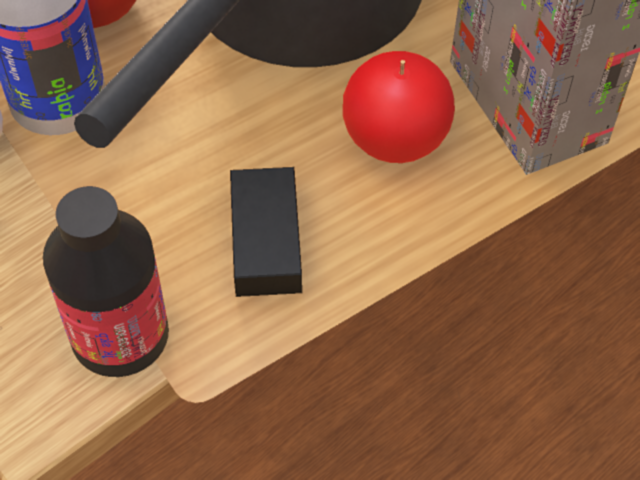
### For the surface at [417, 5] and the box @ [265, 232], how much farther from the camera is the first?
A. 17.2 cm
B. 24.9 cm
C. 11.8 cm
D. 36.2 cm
C.

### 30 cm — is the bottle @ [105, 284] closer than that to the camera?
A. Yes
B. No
B.

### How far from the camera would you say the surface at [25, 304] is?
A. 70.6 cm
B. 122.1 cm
A.

